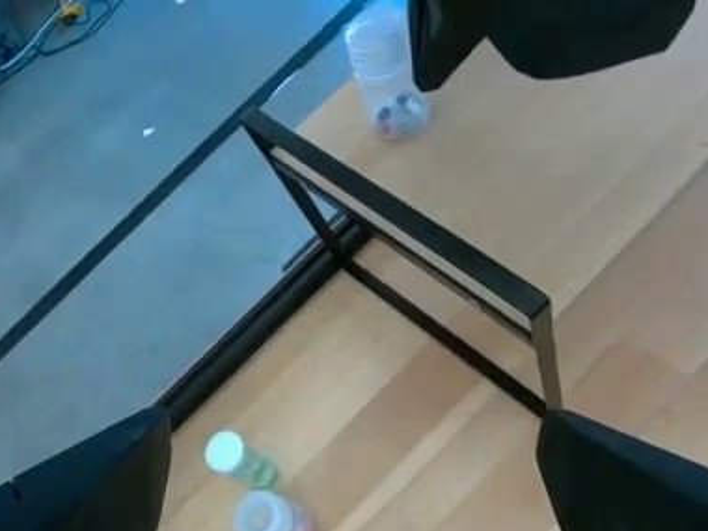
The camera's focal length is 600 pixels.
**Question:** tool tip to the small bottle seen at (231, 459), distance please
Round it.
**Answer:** 28 centimeters

